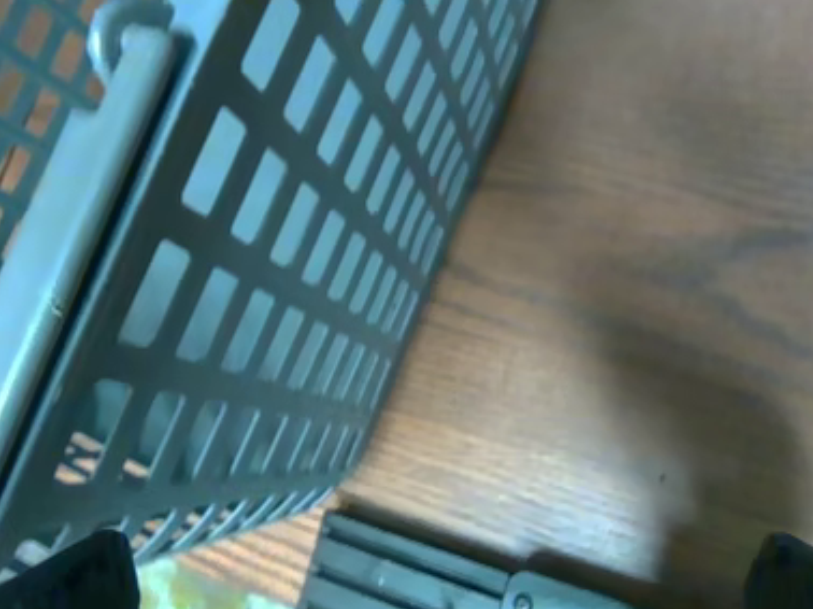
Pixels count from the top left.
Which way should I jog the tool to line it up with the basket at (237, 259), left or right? left
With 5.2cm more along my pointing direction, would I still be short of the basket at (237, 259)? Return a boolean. true
